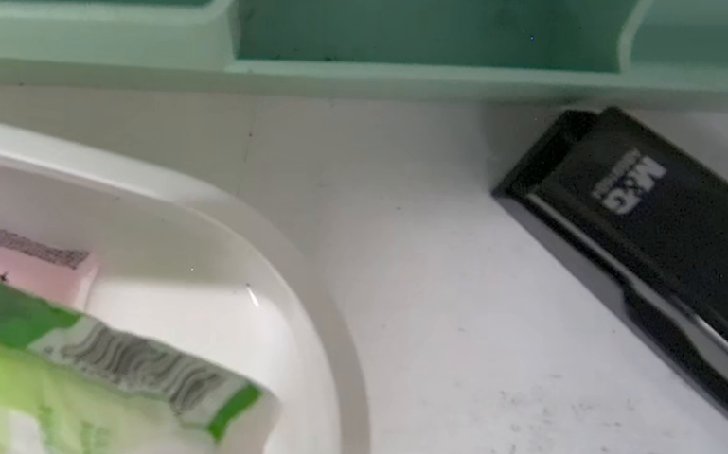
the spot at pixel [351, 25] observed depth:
18.3 cm
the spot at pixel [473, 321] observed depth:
20.3 cm
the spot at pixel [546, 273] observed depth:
20.6 cm
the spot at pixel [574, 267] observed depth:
19.8 cm
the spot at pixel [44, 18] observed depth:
9.2 cm
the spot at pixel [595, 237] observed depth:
17.1 cm
